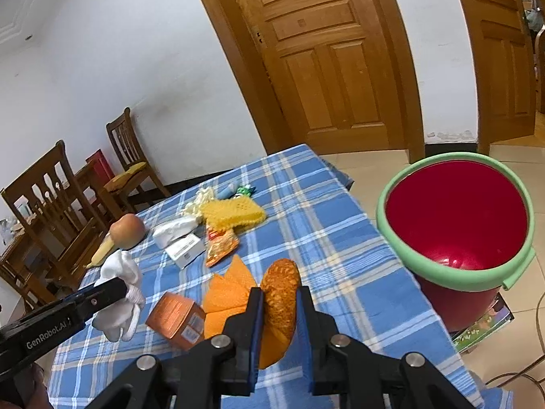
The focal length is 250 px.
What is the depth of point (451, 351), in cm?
14.0
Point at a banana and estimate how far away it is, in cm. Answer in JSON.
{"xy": [102, 252], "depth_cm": 42.8}
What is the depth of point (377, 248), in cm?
24.6
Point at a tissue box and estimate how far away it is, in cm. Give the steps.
Pixel: (186, 250)
Opposite edges: (172, 260), (199, 237)
Size in pixels = sqrt((199 - 172)**2 + (260 - 237)**2) = 35 px
Physical size ~ 5.0 cm
Distance = focal length * physical size / size in pixels = 250 * 5.0 / 35 = 35.7 cm
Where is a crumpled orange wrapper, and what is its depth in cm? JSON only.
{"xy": [281, 294], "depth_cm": 11.9}
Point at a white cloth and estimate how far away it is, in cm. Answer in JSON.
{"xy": [122, 302], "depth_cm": 17.4}
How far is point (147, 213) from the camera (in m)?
0.543
